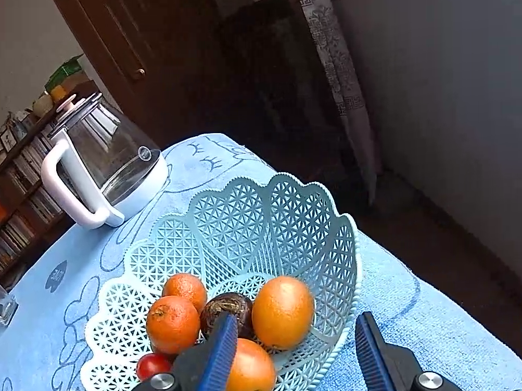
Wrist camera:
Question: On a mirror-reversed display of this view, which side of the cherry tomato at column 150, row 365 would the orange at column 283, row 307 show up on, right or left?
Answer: Left.

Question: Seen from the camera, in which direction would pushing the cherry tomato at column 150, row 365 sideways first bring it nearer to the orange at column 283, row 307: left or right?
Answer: Right.

